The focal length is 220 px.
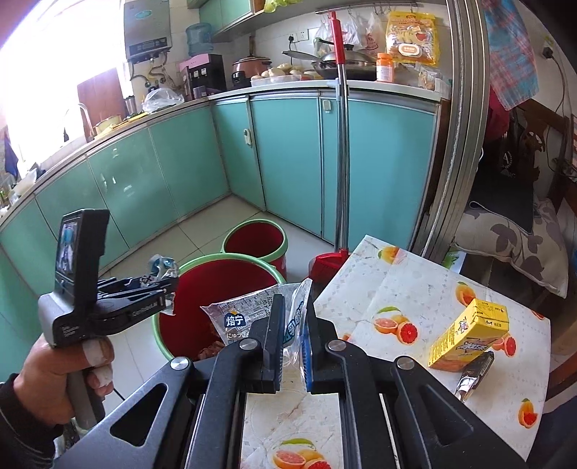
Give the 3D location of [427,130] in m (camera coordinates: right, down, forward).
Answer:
(0.388, -0.317, 0.472)

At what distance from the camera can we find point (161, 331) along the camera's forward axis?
1.015ft

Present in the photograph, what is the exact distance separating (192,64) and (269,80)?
800 millimetres

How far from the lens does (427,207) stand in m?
0.638

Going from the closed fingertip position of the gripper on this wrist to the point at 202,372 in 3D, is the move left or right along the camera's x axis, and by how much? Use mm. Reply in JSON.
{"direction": "left", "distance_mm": 31}

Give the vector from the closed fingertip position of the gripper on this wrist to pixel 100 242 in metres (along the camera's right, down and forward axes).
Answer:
(-0.153, -0.038, 0.002)

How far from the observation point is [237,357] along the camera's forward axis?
68 mm

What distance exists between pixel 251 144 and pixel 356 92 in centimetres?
64.2

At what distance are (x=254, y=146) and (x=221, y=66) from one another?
947 millimetres

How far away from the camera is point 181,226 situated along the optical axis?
1371 mm

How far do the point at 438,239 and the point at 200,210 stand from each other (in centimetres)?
144.6

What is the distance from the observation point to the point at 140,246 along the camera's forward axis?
1226 mm

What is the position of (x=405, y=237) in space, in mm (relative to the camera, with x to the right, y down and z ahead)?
(423, -22, 732)

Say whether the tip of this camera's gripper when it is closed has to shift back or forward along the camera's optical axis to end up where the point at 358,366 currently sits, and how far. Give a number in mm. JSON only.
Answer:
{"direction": "back", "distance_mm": 65}

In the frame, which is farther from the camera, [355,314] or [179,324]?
[179,324]

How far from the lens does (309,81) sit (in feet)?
2.005

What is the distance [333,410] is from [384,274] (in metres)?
0.257

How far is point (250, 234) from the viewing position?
908mm

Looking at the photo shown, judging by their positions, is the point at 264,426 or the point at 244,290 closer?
the point at 264,426

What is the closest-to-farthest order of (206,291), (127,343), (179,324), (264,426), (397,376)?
(397,376)
(264,426)
(179,324)
(206,291)
(127,343)

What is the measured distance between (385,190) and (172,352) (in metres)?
0.749

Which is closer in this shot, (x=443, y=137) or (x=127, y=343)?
(x=443, y=137)

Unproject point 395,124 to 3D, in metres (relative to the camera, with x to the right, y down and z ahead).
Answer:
(0.315, -0.354, 0.537)

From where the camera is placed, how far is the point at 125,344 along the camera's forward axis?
0.733 meters

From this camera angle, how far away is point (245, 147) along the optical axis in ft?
3.695

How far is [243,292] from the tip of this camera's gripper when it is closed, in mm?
359

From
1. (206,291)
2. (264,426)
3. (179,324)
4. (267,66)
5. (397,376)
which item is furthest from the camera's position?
(267,66)
